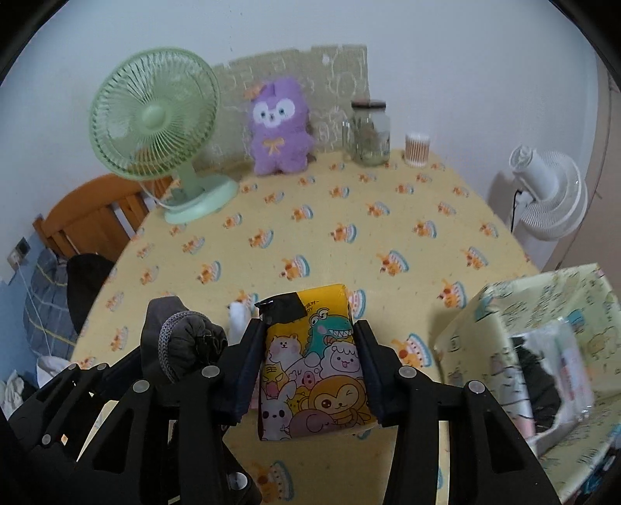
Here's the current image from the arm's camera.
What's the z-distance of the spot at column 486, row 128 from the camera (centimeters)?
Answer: 46.0 cm.
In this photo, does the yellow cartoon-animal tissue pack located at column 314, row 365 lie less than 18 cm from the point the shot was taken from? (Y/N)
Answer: Y.
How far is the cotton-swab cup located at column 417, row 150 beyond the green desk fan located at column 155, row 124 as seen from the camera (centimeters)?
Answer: 19.5 cm.
